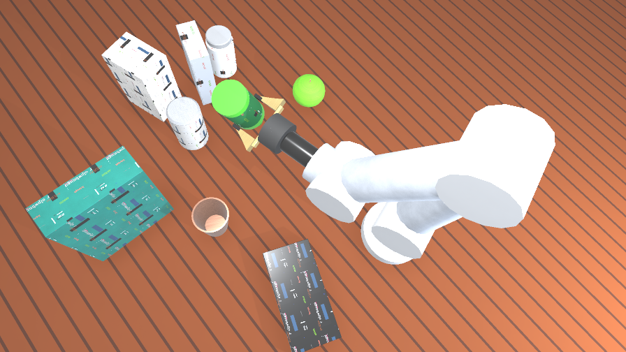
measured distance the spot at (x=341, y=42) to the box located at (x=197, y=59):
0.42 m
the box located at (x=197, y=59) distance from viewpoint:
0.78 m
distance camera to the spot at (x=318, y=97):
0.91 m
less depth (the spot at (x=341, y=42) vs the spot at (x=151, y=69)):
the spot at (x=151, y=69)
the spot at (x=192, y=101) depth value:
0.79 m
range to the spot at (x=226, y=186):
0.86 m
